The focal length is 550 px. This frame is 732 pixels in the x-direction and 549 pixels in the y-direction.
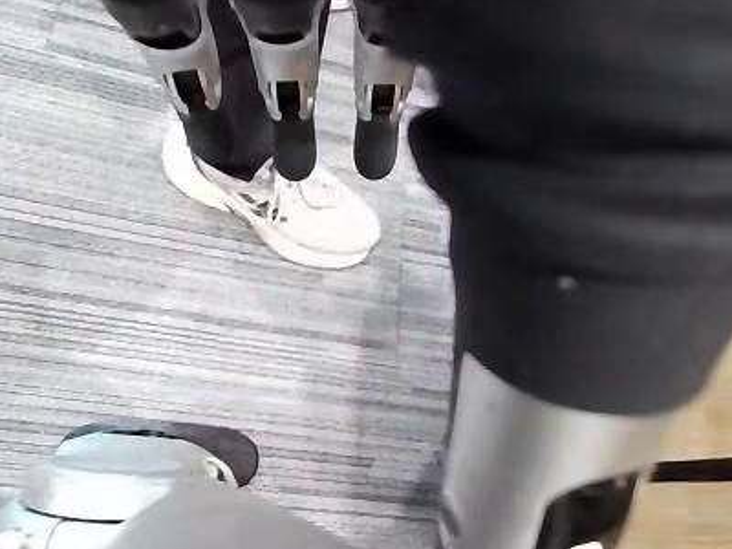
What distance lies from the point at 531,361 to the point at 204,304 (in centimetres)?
67.3

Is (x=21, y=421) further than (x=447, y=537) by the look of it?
Yes

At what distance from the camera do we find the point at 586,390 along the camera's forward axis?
6.4 cm

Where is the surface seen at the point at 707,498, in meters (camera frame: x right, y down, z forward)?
(0.279, 0.184, 0.453)

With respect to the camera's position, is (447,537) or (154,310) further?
(154,310)

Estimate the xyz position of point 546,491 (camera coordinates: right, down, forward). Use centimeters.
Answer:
(2.3, 2.8, 7.0)

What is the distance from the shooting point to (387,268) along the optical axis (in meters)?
0.801

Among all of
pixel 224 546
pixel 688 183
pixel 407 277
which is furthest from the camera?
pixel 407 277

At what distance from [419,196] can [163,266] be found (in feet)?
1.287

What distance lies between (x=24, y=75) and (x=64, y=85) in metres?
0.048

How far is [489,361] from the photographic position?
0.069 metres

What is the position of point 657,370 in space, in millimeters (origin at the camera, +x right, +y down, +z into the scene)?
(33, 11, 63)

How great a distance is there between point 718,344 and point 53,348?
0.697 metres

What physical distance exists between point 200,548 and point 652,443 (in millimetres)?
117

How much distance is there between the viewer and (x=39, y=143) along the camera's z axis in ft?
2.306

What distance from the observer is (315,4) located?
0.148 meters

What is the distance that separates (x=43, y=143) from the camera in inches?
27.72

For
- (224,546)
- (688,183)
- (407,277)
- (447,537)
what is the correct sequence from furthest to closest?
(407,277), (224,546), (447,537), (688,183)

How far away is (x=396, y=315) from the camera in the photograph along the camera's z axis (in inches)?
30.63

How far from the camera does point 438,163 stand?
0.064 m

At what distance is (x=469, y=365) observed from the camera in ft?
0.238

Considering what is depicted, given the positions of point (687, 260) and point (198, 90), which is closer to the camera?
point (687, 260)
